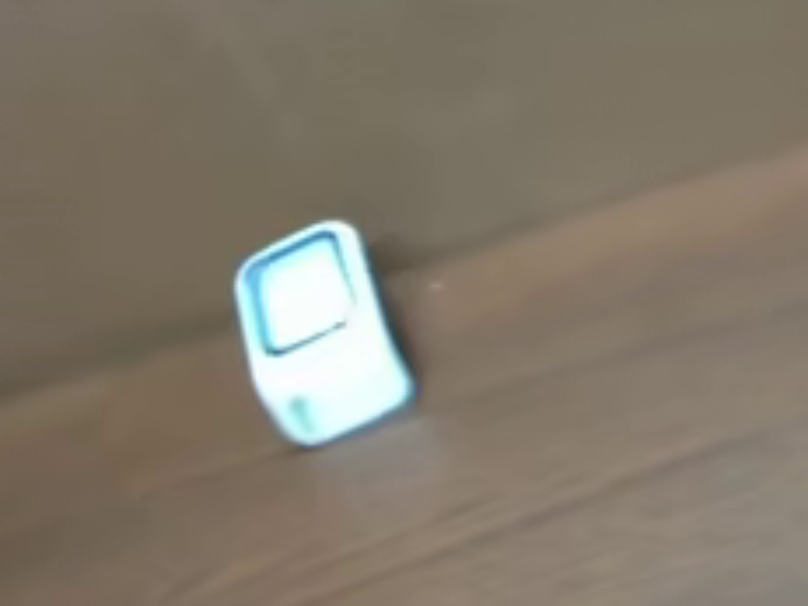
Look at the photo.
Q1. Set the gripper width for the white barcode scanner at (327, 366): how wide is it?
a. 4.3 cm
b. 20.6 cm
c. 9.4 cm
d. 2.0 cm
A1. c

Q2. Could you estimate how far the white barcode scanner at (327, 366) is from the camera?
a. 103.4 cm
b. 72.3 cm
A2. b

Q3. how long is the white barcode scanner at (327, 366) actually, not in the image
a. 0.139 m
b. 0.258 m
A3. a

